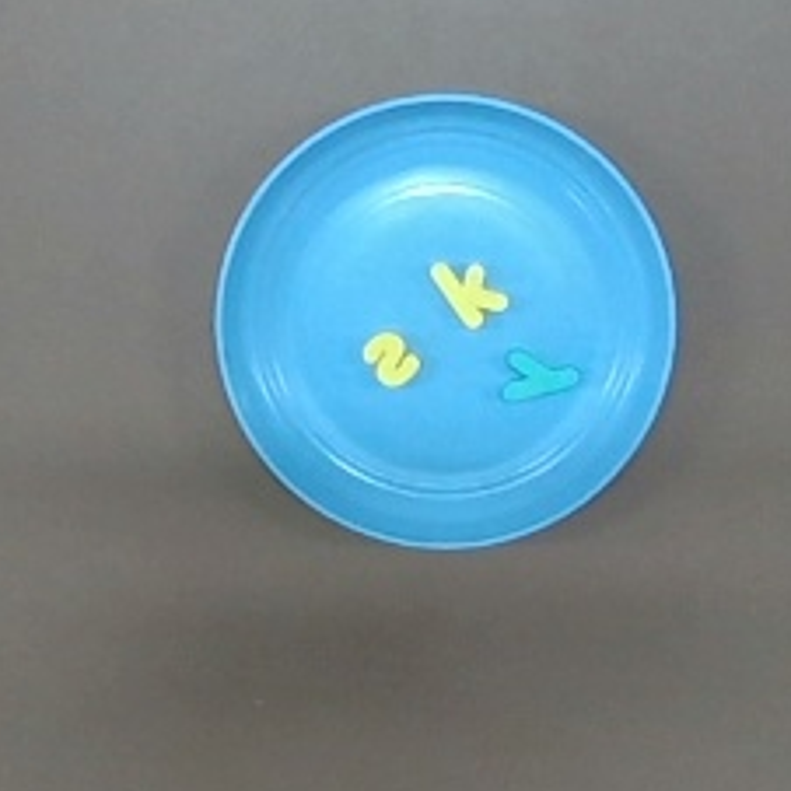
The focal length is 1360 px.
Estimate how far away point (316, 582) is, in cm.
63.0
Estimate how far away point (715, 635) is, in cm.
62.7
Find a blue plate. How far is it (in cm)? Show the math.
Pixel: (365, 225)
Edge pixels: (215, 322), (677, 322)
Size in the image = 677 − 215 = 462 px
Physical size ≈ 19.8 cm
Depth = focal length × physical size ÷ size in the image = 1360 × 19.8 ÷ 462 = 58.3 cm
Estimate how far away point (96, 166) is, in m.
0.602
